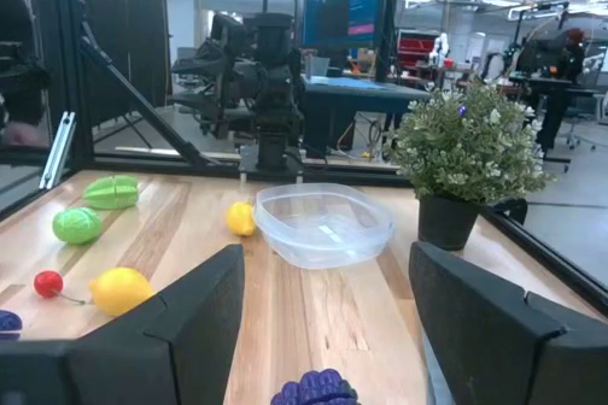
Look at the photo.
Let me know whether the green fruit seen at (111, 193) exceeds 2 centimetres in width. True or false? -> true
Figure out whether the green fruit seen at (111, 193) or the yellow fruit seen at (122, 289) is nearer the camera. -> yellow fruit
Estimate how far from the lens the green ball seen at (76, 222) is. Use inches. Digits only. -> 18.0
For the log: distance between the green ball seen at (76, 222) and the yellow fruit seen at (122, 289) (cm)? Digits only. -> 16.1
